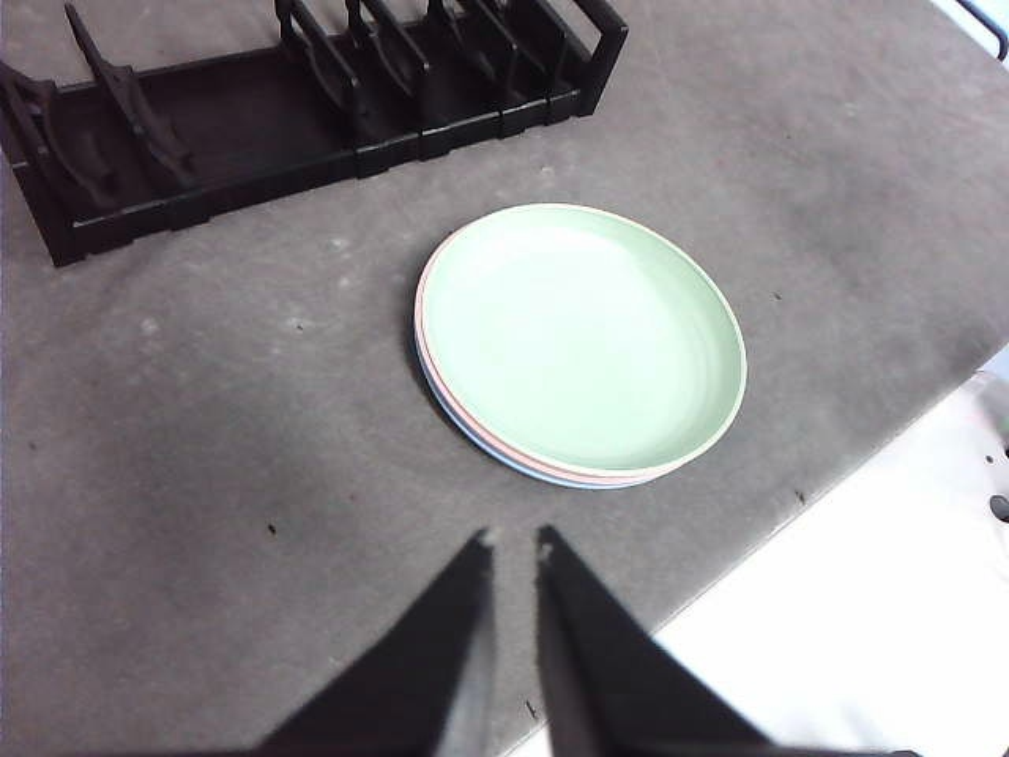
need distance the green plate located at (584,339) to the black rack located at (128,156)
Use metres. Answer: 0.304 m.
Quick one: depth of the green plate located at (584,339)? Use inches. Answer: 18.3 in.
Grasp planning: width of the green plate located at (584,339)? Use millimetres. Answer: 206 mm.
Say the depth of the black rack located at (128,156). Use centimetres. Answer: 44.1 cm.
